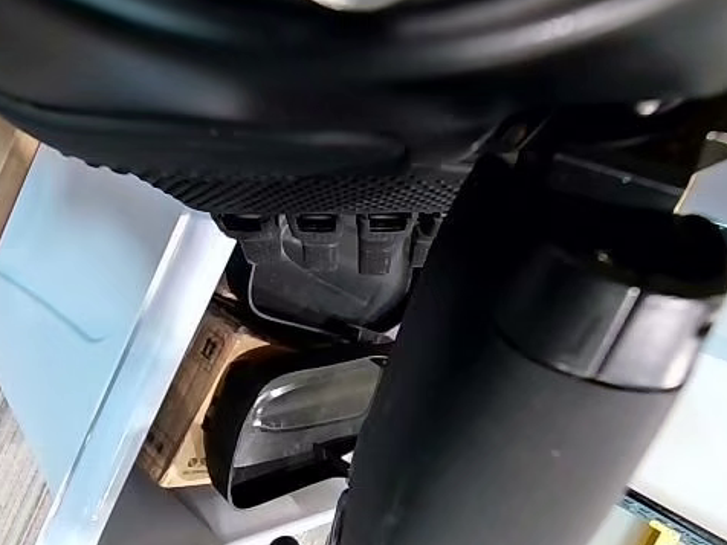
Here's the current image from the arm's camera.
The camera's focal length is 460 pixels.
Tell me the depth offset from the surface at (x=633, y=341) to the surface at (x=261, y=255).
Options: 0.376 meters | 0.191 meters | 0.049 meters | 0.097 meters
0.097 meters
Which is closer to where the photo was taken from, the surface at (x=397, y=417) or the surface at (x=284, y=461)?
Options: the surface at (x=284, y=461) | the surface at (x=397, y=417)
the surface at (x=397, y=417)
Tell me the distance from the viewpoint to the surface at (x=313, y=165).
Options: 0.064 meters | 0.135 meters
0.064 meters
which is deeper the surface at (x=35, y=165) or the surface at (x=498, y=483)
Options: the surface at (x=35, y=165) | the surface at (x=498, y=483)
the surface at (x=35, y=165)
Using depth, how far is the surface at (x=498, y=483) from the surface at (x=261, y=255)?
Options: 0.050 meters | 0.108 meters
0.108 meters
